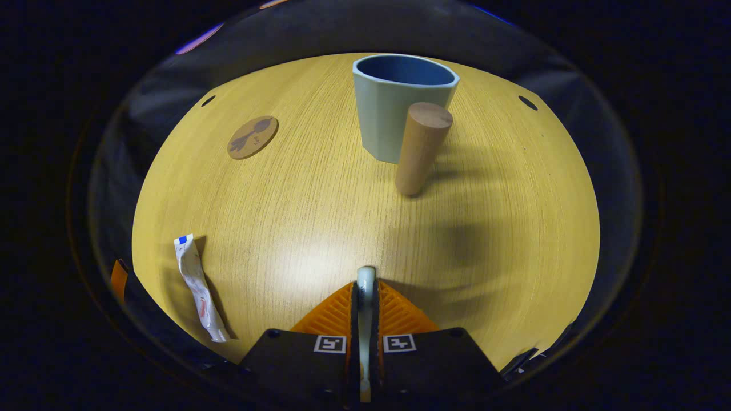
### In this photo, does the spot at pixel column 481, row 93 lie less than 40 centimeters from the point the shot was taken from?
Yes

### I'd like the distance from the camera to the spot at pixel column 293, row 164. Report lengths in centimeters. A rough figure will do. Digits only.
18

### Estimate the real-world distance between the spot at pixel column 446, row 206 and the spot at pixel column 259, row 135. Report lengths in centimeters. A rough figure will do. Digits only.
25

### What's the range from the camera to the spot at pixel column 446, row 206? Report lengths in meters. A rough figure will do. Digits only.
0.16

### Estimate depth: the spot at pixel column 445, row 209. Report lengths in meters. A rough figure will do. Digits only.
0.16

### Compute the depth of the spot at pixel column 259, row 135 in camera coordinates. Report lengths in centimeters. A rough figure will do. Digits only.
20

